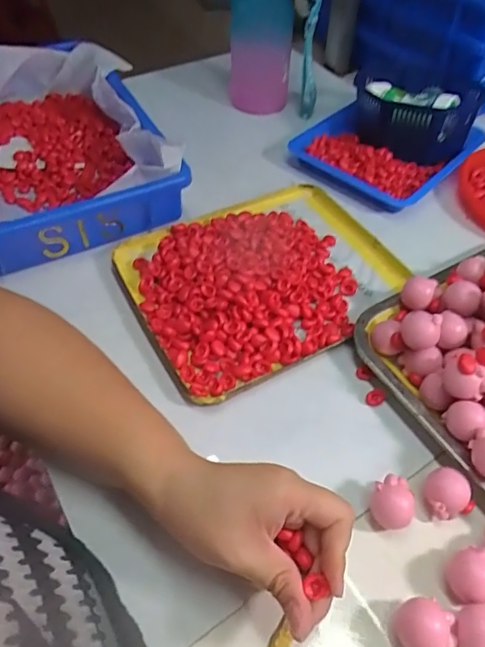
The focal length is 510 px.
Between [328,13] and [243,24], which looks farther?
[328,13]

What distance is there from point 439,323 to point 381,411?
0.08 metres

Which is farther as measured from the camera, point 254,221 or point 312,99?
point 312,99

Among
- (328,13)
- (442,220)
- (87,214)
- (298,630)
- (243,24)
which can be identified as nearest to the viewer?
(298,630)

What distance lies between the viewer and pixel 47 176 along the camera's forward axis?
586 mm

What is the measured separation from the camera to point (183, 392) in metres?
0.41

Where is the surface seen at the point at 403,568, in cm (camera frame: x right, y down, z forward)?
(10.6, 16.0, 34.8)

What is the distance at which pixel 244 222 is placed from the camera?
530 mm

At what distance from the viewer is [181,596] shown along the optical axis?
336mm

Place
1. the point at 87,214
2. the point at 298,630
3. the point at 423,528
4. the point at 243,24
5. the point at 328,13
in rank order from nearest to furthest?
the point at 298,630, the point at 423,528, the point at 87,214, the point at 243,24, the point at 328,13

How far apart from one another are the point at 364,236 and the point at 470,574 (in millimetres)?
325

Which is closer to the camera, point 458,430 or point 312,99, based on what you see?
point 458,430

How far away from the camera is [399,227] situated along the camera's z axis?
0.57 meters

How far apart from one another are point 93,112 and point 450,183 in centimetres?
47.0

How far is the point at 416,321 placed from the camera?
40.8cm

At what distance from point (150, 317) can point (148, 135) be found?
0.22 meters

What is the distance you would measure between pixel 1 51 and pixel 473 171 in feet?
1.97

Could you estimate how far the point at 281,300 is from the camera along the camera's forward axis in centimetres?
47.0

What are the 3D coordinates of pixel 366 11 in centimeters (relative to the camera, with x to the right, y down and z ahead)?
(19.4, -48.8, 76.8)

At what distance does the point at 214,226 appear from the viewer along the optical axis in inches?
20.69

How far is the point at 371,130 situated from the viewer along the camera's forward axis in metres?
0.64

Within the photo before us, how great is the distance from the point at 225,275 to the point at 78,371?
0.543 feet

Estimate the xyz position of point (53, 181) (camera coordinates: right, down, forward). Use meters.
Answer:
(-0.216, -0.162, 0.582)
